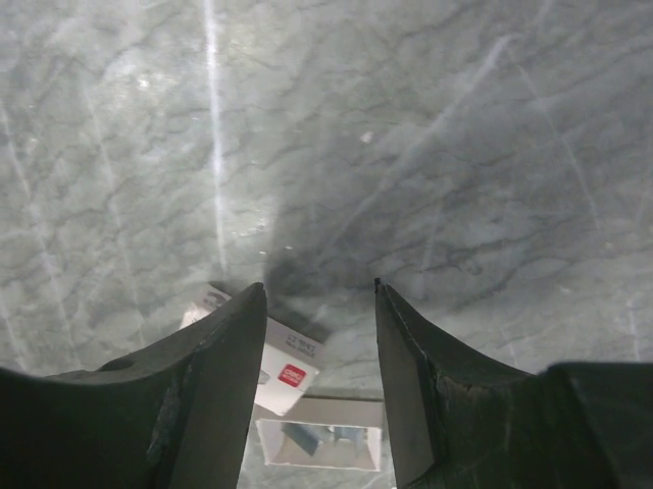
* **pixel <331, 22> depth estimate:** 112 millimeters
* **pixel <416, 174> depth estimate:** 129 millimeters
* **pixel <521, 340> depth estimate:** 153 millimeters
* **pixel <312, 111> depth estimate:** 123 millimeters
* **pixel <172, 249> depth estimate:** 152 millimeters
* **pixel <623, 44> depth estimate:** 106 millimeters
